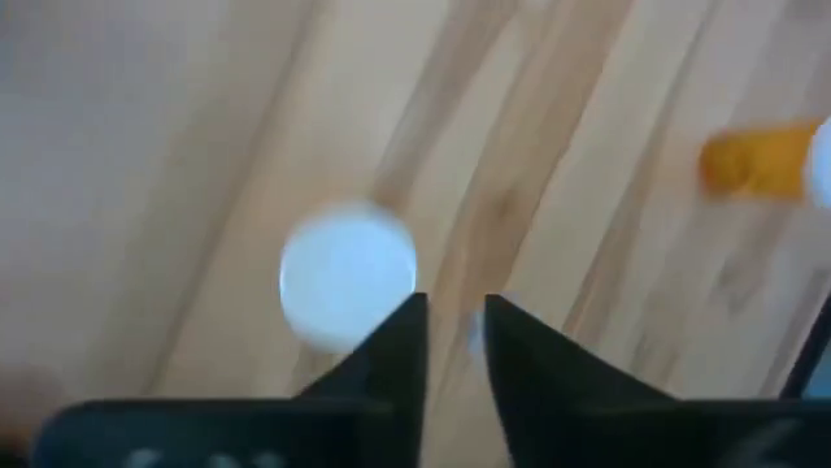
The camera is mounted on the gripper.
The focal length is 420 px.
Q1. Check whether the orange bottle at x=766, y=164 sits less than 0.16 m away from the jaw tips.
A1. No.

